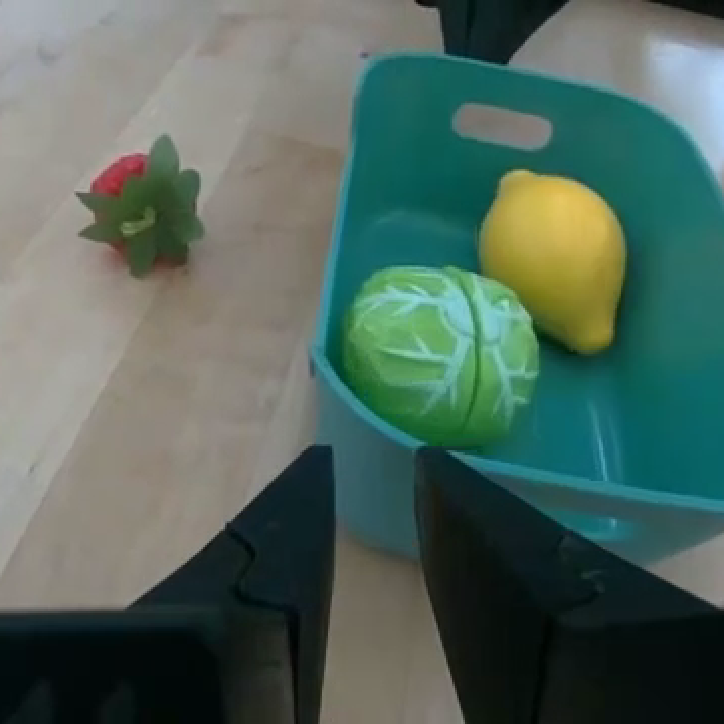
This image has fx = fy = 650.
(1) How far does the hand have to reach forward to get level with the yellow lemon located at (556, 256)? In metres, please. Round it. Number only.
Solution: 0.10
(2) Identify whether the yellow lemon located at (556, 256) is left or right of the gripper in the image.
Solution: right
